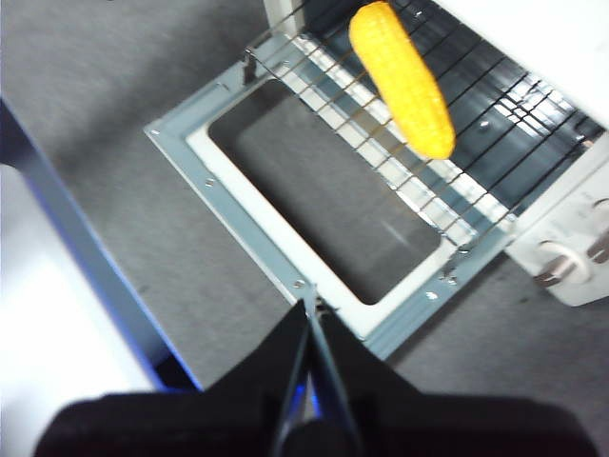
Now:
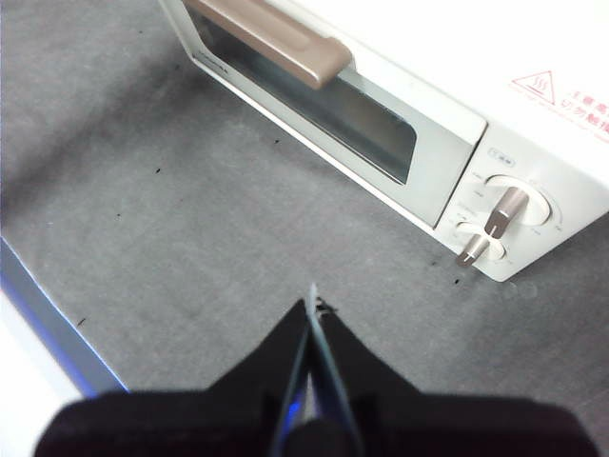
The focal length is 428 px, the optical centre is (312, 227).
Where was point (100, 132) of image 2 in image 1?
[174, 104]
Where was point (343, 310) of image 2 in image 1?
[402, 314]
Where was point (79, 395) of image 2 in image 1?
[133, 361]
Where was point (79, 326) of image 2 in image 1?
[141, 293]
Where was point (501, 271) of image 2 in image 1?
[578, 296]
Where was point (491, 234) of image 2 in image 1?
[593, 258]
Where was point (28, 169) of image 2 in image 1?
[99, 132]
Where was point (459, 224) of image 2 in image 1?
[543, 242]
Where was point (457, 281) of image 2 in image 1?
[524, 300]
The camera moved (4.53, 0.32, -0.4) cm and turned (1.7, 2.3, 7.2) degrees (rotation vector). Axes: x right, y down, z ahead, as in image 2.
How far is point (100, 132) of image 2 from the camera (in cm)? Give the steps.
Same point in image 1: (174, 104)
Lens distortion: small
Without the rotation = (174, 104) rotated by (-1.7, -2.3, -7.2) degrees = (142, 135)
Shift in x = 142 − 100 = 42 px
Pixels from centre = 142 − 312 = -170 px
Depth = (focal length × move right − pixels from centre × move ahead) / shift = (428 × 4.53 − (-170) × (-0.4)) / 42 = (1938.84 − 68) / 42 = 1870.84 / 42 = 44.5 cm
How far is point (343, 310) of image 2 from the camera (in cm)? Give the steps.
Same point in image 1: (402, 314)
Lens distortion: small
Without the rotation = (402, 314) rotated by (-1.7, -2.3, -7.2) degrees = (396, 316)
Shift in x = 396 − 343 = 53 px
Pixels from centre = 396 − 312 = 84 px
Depth = (focal length × move right − pixels from centre × move ahead) / shift = (428 × 4.53 − 84 × (-0.4)) / 53 = (1938.84 − (-33.6)) / 53 = 1972.44 / 53 = 37.2 cm
